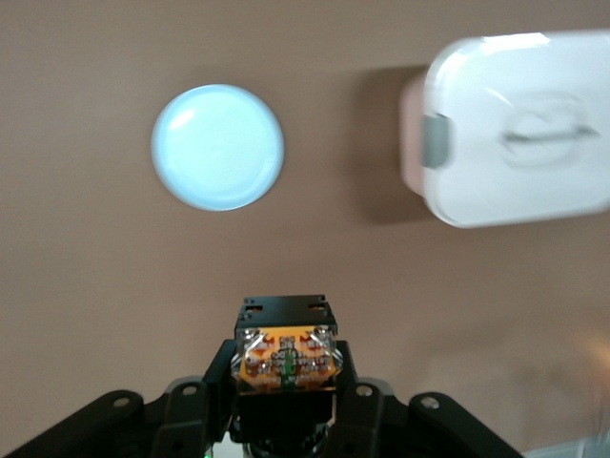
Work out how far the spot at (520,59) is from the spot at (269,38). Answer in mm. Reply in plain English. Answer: My estimate is 343 millimetres.
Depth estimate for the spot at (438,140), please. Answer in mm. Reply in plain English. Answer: Roughly 468 millimetres from the viewpoint.
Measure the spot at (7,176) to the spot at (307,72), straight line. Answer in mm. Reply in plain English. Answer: Close to 468 millimetres.
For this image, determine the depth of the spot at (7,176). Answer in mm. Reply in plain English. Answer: Close to 533 millimetres.
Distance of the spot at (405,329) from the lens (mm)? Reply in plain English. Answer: 727 millimetres.
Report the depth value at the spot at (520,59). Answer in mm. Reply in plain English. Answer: I'd say 461 millimetres.
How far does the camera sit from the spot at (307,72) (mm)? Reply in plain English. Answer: Around 567 millimetres.
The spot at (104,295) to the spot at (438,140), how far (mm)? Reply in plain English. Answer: Somewhere around 565 millimetres.
